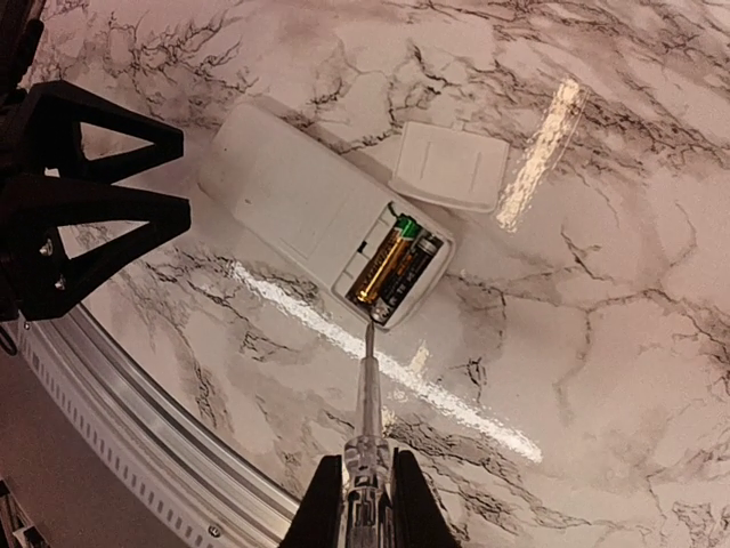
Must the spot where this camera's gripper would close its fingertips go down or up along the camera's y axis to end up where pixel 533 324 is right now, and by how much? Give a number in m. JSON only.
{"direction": "up", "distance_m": 0.027}

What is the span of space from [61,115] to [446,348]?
0.217 metres

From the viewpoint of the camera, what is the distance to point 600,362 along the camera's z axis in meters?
0.152

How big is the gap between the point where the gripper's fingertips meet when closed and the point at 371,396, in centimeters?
2.3

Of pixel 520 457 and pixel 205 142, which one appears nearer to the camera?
pixel 520 457

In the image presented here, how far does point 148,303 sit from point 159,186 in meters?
0.076

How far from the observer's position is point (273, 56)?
194 mm

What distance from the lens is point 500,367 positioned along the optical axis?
16.8 centimetres

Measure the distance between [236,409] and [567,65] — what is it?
0.834 ft

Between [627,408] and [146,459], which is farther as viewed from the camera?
[146,459]

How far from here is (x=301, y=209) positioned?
0.174 metres

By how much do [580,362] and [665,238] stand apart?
7.0 centimetres

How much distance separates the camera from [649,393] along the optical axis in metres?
0.144

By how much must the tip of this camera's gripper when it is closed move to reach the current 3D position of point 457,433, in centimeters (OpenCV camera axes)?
(4.7, 2.7, 8.2)

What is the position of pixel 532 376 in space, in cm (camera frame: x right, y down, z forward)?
(8.0, 4.8, 16.3)

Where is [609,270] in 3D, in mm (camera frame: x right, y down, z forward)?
(112, -1, 149)

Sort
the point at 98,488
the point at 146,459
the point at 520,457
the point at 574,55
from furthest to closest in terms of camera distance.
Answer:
1. the point at 98,488
2. the point at 146,459
3. the point at 520,457
4. the point at 574,55

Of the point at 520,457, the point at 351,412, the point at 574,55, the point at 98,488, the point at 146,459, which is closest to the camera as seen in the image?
the point at 574,55

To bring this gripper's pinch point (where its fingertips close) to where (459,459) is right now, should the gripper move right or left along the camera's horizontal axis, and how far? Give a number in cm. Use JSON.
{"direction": "right", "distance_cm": 4.9}

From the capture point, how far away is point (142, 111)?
229 mm

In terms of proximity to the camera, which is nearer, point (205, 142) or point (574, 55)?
point (574, 55)

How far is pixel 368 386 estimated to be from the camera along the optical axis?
116mm

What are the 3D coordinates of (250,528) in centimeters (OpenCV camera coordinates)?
(-7.3, 17.6, 22.4)

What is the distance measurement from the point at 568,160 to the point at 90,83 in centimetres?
34.8

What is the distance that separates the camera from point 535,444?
0.164 meters

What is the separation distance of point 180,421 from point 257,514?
0.264ft

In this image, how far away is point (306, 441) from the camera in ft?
0.668
